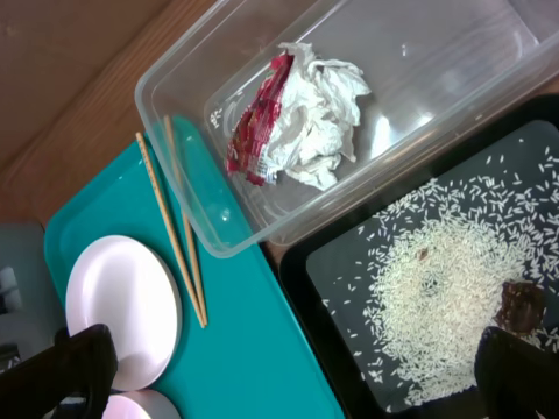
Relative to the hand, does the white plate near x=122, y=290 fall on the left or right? In this image, the white plate near x=122, y=290 sits on the gripper's left.
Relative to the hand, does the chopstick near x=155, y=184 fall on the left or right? In this image, the chopstick near x=155, y=184 sits on the gripper's left.
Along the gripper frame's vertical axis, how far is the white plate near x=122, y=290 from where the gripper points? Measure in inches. The up/down move of the end effector in its own frame that lines it up with the white plate near x=122, y=290 is 8.7 in down.
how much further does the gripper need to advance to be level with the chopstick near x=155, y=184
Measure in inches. Measured along the approach axis, the fingertips are short of the chopstick near x=155, y=184 by 13.4 in.
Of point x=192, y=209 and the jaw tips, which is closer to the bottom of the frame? The jaw tips are nearer the bottom of the frame than point x=192, y=209.
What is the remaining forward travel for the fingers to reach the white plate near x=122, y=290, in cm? Only counting the approach direction, the white plate near x=122, y=290 is forward of the fingertip plane by 31.6 cm.
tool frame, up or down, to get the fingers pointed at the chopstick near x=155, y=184 In gripper coordinates, the vertical direction toward the chopstick near x=155, y=184 is down.
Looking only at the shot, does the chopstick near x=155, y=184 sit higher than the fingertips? Yes.
